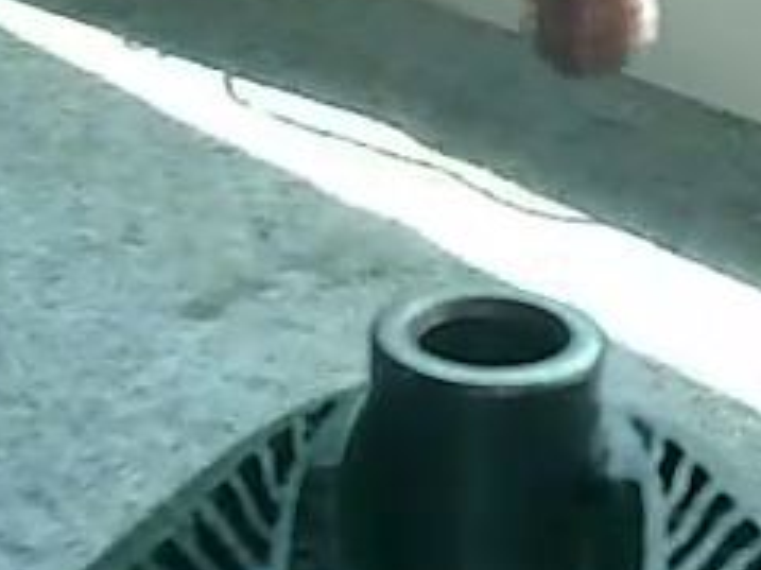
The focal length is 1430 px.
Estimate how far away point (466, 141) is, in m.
0.502
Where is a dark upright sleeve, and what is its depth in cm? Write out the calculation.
Position in the image: (469, 523)
Opposite edges: (339, 500), (598, 551)
Size in pixels = √((598 - 339)² + (551 - 500)²) = 264 px
True size ≈ 2.1 cm
Distance from the camera = focal length × true size / size in pixels = 1430 × 2.1 / 264 = 11.4 cm
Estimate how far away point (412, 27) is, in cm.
59.0
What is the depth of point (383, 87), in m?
0.533
